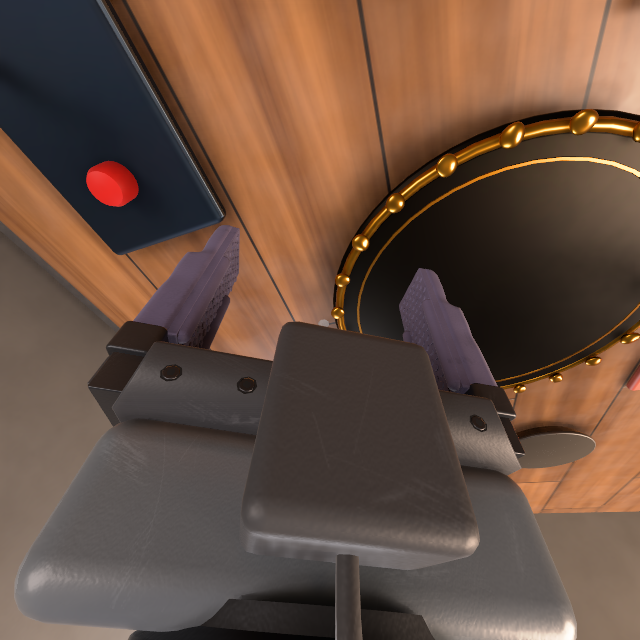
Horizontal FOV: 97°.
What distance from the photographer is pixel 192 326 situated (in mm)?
93

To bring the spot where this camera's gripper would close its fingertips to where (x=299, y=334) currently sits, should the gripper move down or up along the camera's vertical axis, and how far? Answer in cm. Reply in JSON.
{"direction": "down", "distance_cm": 3.0}

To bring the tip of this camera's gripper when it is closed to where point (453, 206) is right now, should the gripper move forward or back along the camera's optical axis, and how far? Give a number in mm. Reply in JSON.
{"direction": "forward", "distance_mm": 40}

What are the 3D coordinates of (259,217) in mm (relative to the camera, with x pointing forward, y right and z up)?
(231, -50, 84)

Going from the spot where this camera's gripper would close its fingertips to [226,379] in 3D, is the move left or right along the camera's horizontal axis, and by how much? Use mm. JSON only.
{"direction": "left", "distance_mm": 26}

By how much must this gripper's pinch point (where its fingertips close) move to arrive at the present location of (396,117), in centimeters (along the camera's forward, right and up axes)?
(2.5, 4.6, 10.2)

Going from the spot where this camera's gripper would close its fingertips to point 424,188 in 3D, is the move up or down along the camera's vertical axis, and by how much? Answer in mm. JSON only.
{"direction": "up", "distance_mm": 60}

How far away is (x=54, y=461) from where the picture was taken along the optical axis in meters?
1.10

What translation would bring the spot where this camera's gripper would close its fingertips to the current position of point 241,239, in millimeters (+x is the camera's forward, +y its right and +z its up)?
(90, -72, 43)

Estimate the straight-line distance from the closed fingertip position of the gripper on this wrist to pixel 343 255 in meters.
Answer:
0.08

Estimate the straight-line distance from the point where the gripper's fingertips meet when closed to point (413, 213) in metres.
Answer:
0.09

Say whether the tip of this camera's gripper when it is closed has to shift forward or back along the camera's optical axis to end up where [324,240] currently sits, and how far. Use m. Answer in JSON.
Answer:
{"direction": "forward", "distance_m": 0.086}

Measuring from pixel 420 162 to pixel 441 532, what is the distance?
219 mm

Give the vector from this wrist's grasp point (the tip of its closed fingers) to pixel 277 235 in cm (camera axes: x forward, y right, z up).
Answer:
(8.5, -4.0, 4.5)

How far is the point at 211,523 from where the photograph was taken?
0.156 feet

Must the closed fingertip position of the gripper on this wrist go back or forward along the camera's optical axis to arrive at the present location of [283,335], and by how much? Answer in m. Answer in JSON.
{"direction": "back", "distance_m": 0.102}

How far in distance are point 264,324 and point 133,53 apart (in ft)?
0.73

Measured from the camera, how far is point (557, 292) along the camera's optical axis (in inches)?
9.41

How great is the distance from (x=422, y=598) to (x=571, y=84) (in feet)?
0.84

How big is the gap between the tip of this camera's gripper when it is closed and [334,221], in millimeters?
92
